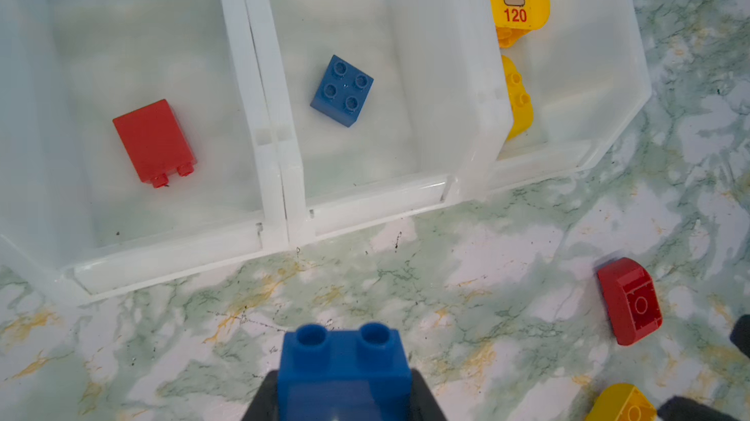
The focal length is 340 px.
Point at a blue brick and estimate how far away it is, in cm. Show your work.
Position in the image: (338, 98)
Edges: (321, 81), (364, 101)
Size in the image = √((364 - 321)² + (101 - 81)²) = 47 px
True size ≈ 3.2 cm
Distance = focal length · true size / size in the image = 340 · 3.2 / 47 = 23.1 cm
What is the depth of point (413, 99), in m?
0.250
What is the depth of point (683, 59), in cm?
33.6
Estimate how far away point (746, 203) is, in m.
0.348
